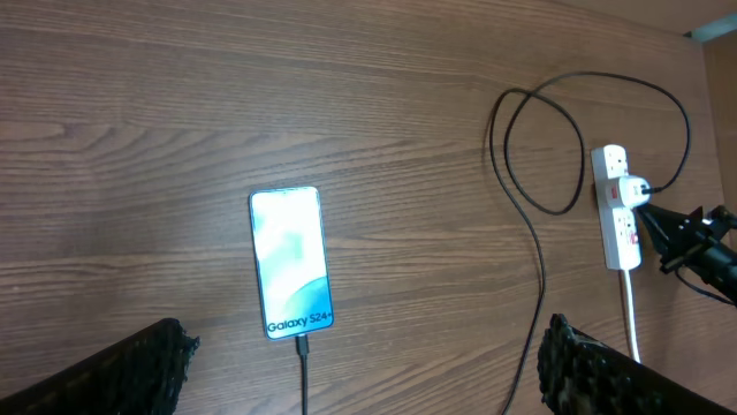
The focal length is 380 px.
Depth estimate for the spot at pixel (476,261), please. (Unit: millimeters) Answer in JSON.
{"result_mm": 516}

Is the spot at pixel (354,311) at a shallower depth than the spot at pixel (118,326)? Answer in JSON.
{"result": false}

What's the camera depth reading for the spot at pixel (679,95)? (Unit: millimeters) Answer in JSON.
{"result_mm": 771}

